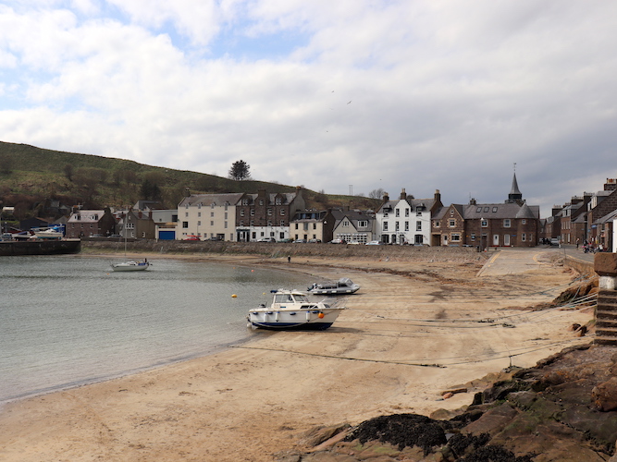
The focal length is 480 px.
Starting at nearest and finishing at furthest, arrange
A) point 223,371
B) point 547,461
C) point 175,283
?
point 547,461
point 223,371
point 175,283

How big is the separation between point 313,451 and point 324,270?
59.0 m

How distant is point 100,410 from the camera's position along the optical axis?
1414 cm

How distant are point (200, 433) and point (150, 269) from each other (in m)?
66.2

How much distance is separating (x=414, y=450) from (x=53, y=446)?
9.07 metres

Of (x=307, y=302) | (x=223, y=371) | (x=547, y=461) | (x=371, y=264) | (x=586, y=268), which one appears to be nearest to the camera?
(x=547, y=461)

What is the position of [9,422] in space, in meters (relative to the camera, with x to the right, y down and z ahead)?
(-8.38, 5.39, 13.60)

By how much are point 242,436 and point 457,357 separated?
31.1 feet

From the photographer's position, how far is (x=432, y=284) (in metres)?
45.2

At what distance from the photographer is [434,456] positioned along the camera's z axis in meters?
7.56

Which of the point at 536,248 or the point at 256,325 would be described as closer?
the point at 256,325

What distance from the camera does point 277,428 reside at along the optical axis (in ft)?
39.3

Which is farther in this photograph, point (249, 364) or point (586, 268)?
point (586, 268)

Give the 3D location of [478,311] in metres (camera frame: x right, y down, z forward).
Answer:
(10.07, 4.80, 27.83)

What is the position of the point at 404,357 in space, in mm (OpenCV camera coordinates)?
(3776, 4959, 18532)

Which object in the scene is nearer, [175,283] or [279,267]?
[175,283]

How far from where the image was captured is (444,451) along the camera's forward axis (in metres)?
7.55

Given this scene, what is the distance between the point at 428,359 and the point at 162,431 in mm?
9915

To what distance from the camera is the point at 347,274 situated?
196 feet

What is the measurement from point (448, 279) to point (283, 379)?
35490 mm

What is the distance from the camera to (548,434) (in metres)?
7.26

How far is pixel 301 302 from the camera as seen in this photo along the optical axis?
2583cm

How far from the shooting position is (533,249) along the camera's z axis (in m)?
72.0
